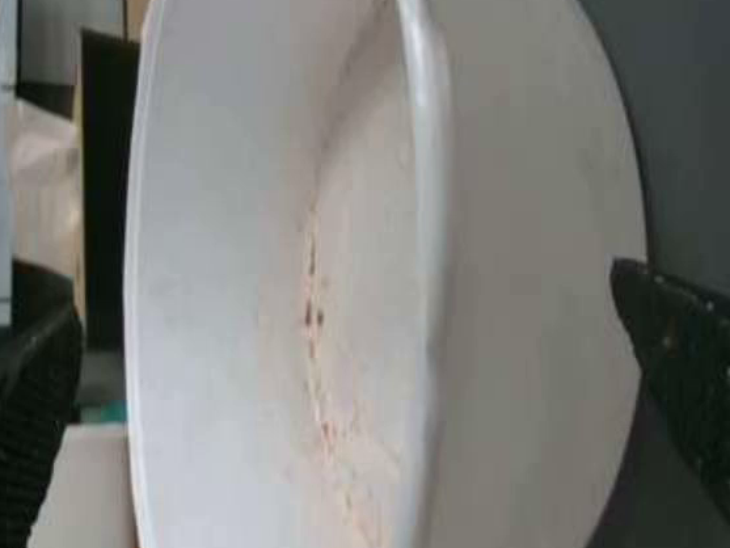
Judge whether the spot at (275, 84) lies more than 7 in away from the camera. Yes
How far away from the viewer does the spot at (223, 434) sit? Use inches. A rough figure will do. 12 in
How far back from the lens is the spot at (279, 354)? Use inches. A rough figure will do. 13 in
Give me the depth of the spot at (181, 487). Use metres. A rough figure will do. 0.28 m
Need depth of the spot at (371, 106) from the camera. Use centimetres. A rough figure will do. 30 cm
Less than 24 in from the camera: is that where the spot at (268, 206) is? Yes
